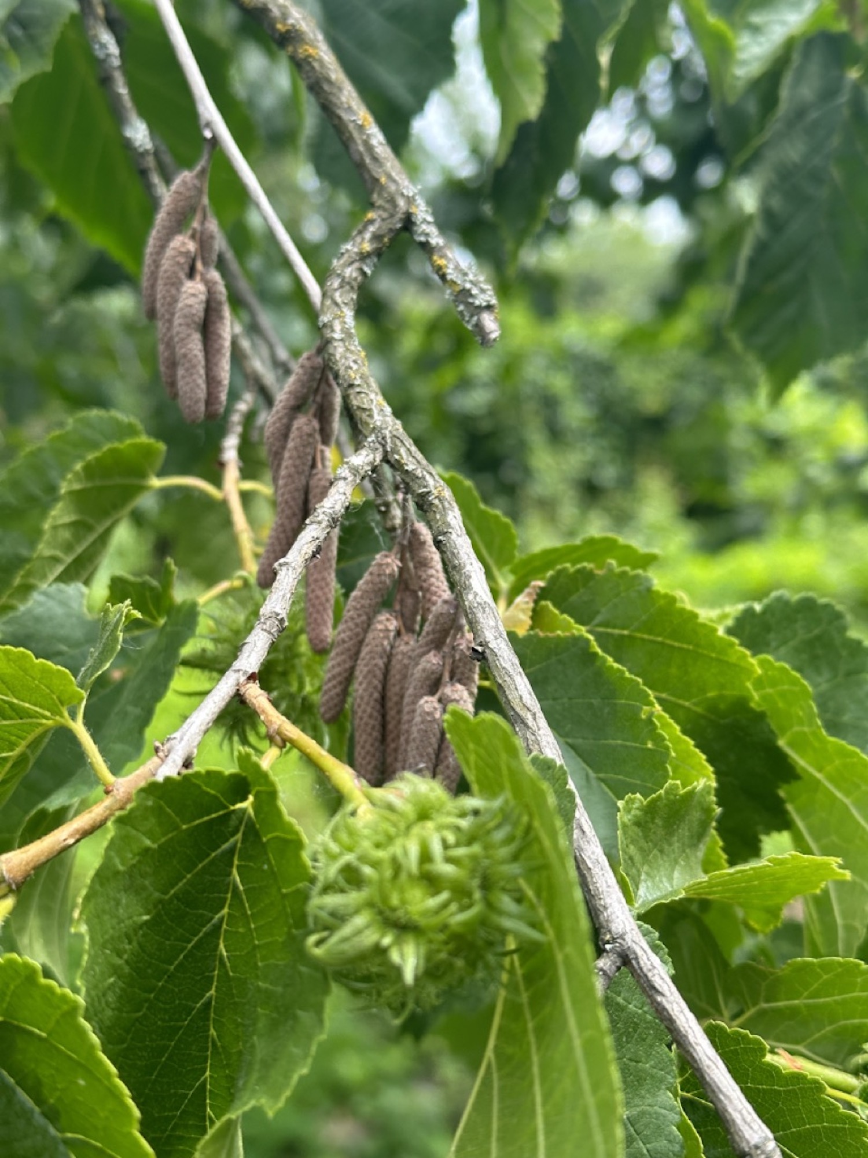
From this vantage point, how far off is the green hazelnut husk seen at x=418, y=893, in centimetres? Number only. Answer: 24.8
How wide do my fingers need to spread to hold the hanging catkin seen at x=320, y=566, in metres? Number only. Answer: 0.005
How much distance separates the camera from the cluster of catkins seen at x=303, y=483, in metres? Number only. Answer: 0.322
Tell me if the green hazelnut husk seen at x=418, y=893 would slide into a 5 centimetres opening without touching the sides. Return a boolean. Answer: True
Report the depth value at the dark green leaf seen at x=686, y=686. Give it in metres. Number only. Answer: 0.362
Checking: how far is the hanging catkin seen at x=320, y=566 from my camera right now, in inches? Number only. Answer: 12.6
